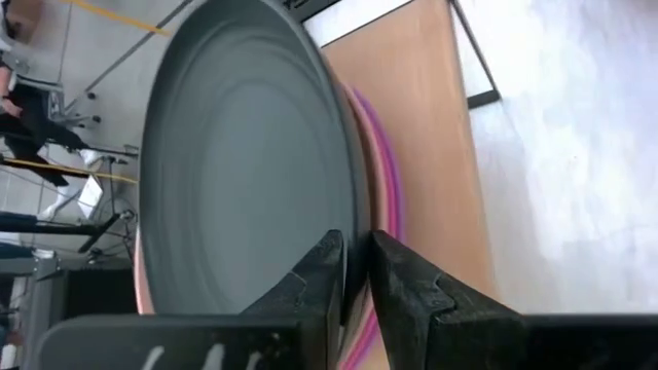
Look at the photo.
What forward advance puts the fingertips level with the grey plate near (236, 154)? Tell me briefly.
76 millimetres from the fingertips.
What's the lateral misalignment of the grey plate near (236, 154) relative to the jaws? Tell me briefly.
Should be 61 millimetres to the left.
Which way in the onboard image, up or down, gets the tool pointing at the grey plate near (236, 154)? Tell me briefly.
That's a move up.
